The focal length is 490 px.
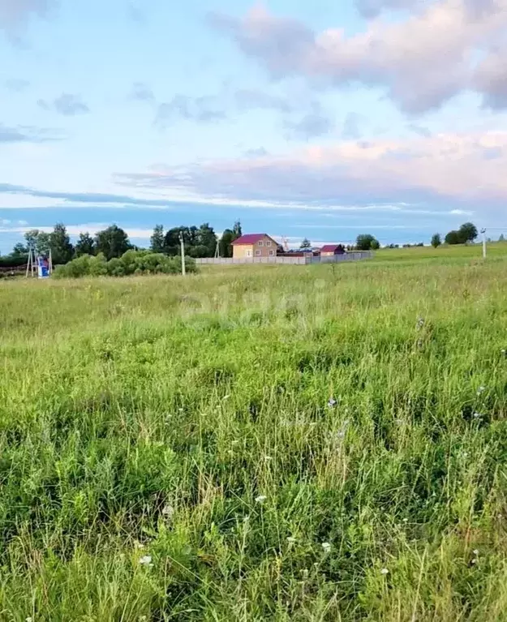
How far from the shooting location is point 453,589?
2092 millimetres

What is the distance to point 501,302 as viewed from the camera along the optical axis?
7691 mm

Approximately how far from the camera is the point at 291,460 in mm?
3184

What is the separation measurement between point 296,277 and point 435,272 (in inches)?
178

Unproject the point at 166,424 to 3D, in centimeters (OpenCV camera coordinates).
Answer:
(-63, 82, 359)

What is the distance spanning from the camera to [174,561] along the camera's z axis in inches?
89.0

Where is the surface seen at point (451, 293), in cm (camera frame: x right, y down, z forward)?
(359, -31, 897)

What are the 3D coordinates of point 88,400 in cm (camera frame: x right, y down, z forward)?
(-135, 73, 403)

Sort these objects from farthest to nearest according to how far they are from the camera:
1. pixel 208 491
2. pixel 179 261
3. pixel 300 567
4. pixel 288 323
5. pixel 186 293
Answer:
pixel 179 261
pixel 186 293
pixel 288 323
pixel 208 491
pixel 300 567

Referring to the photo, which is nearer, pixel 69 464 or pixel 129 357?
pixel 69 464

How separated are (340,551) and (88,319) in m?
8.43

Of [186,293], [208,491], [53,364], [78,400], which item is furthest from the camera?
[186,293]

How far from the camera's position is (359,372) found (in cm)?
450

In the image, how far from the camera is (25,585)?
2121 millimetres

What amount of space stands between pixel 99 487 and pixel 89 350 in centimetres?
323

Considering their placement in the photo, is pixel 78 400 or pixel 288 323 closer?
pixel 78 400

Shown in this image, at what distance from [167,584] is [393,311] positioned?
5.51 metres

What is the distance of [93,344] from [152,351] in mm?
880

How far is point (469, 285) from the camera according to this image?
400 inches

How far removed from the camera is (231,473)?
10.0 feet

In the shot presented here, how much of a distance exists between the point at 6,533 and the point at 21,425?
3.91ft

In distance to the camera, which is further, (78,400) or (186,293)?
(186,293)

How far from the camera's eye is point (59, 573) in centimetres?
217
